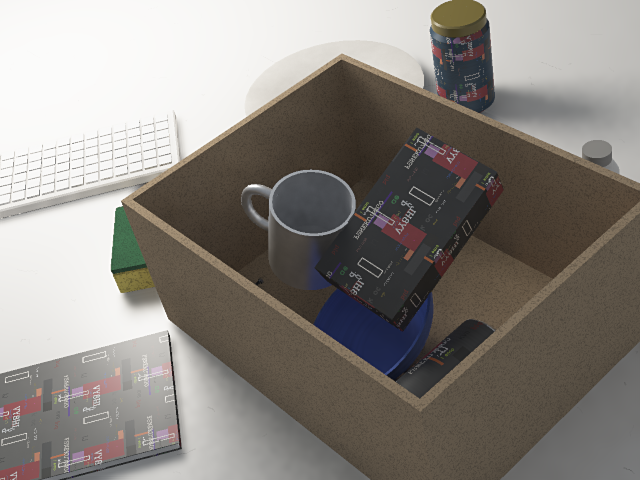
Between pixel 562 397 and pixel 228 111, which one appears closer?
pixel 562 397

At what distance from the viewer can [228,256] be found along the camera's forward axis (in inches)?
44.48

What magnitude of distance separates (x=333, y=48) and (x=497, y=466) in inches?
28.60

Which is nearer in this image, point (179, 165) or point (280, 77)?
point (179, 165)

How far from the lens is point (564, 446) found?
91.4cm

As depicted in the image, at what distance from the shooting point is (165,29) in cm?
158.4

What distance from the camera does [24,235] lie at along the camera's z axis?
1271 mm

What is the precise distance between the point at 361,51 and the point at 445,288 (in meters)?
0.466

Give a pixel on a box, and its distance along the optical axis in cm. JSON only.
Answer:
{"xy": [410, 228], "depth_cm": 94.0}

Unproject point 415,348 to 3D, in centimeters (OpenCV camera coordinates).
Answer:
(8.6, 9.8, 93.2)

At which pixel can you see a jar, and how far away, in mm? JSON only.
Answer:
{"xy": [463, 54], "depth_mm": 1223}

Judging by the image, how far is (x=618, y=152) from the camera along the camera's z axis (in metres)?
1.190

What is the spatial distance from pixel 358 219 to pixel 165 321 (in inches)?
10.93

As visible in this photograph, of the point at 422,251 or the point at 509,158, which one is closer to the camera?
the point at 422,251

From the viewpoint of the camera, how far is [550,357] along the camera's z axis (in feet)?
2.845

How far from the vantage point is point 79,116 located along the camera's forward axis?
1.447 meters

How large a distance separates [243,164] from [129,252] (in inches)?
6.87

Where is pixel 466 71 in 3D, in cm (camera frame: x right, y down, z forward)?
(17.5, -20.1, 123.9)

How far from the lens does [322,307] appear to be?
3.434 feet
